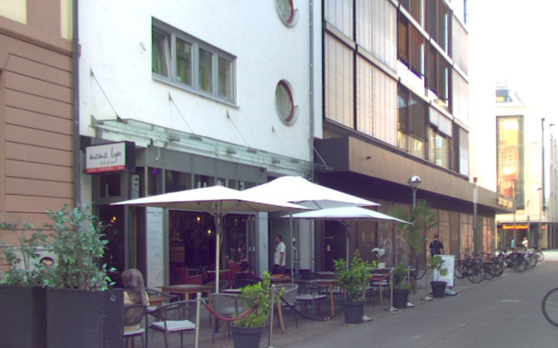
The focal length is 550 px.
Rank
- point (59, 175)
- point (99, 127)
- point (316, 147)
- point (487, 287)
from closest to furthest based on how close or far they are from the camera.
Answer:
point (59, 175), point (99, 127), point (316, 147), point (487, 287)

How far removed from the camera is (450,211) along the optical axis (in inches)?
1209

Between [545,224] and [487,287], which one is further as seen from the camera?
[545,224]

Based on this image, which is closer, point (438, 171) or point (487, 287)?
point (487, 287)

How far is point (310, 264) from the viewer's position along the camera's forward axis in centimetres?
1682

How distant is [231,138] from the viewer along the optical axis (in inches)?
548

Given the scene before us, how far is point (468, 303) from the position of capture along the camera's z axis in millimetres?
13828

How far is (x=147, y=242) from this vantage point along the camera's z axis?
11313 millimetres

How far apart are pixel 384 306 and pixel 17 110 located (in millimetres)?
8469

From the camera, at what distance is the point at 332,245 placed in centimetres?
1904

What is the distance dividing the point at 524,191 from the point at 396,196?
4928cm

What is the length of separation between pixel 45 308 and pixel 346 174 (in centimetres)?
1222

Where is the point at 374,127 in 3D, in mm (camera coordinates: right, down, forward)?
(3715, -1730, 21438)

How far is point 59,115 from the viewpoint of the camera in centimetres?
975

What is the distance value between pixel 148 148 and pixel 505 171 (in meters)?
63.1

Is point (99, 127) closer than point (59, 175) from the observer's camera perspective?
No

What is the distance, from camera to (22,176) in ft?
29.7

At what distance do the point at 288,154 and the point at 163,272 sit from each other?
19.4 feet

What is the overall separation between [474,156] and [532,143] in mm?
35563

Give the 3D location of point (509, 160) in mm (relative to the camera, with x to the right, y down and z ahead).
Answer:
(28325, -1602, 66827)

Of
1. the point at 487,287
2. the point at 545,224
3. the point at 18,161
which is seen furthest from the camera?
the point at 545,224

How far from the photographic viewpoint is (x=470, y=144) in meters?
35.1

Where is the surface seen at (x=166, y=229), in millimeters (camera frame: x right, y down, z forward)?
(-2370, 1162, 11752)
